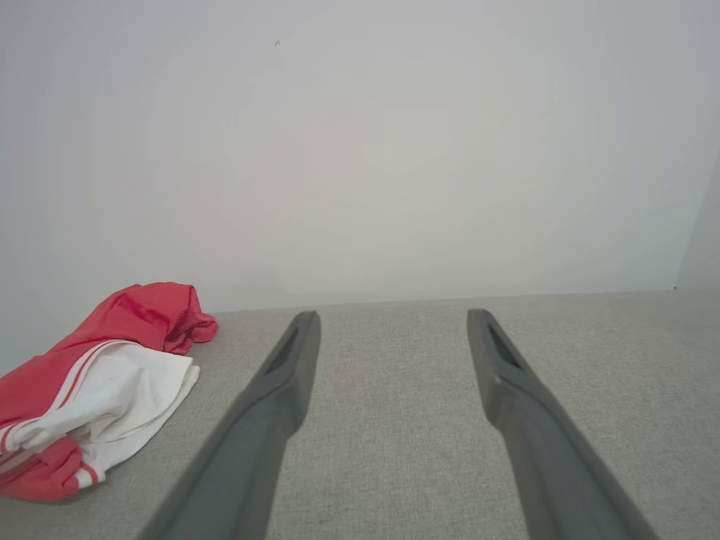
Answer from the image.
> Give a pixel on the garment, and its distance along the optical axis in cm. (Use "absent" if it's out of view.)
(x=70, y=397), 29.5 centimeters
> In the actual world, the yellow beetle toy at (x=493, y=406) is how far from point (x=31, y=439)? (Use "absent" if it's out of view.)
absent
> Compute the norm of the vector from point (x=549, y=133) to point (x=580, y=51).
Around 12.8 centimeters, point to point.
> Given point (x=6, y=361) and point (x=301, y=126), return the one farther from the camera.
Point (x=6, y=361) is further.
